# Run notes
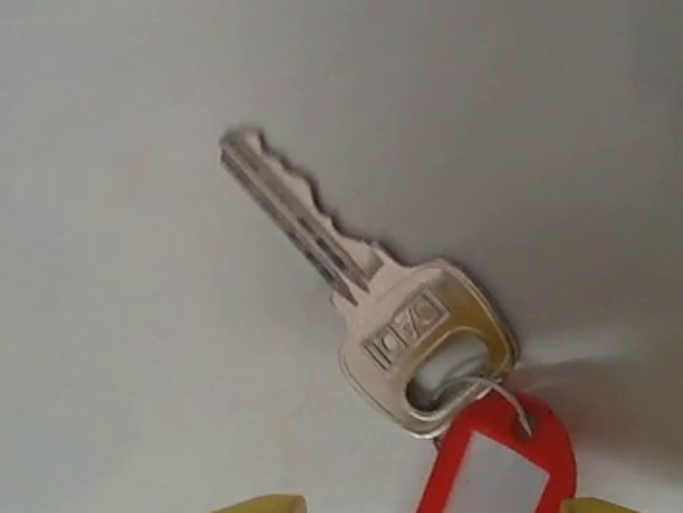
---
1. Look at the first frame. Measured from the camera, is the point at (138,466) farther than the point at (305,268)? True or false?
true
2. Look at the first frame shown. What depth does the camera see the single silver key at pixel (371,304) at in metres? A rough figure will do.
0.11 m
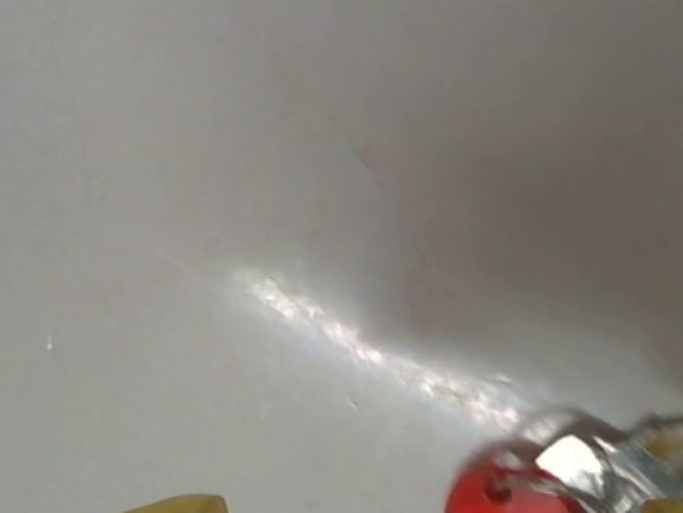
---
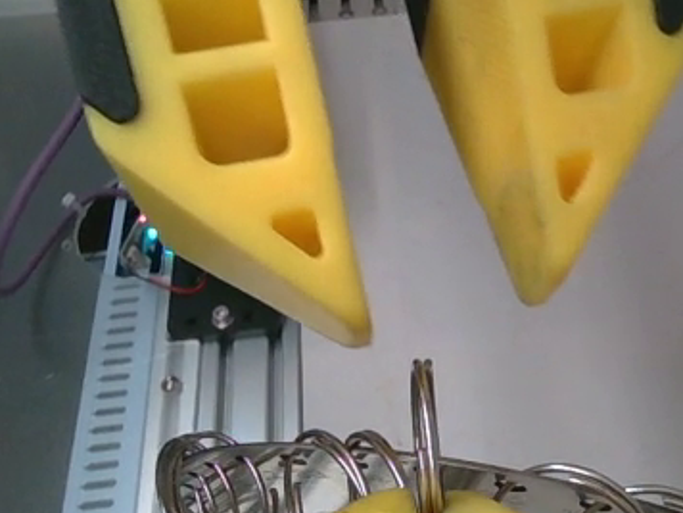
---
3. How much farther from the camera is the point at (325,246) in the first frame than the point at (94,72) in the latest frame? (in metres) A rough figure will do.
0.03 m
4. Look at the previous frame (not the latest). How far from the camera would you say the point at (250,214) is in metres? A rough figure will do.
0.12 m
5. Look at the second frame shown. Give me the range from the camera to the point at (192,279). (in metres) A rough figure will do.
0.13 m
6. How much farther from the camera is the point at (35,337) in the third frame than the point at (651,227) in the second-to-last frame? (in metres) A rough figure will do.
0.39 m
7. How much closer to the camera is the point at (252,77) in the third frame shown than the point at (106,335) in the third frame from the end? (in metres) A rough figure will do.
0.05 m
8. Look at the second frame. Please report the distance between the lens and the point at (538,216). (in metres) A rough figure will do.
0.11 m
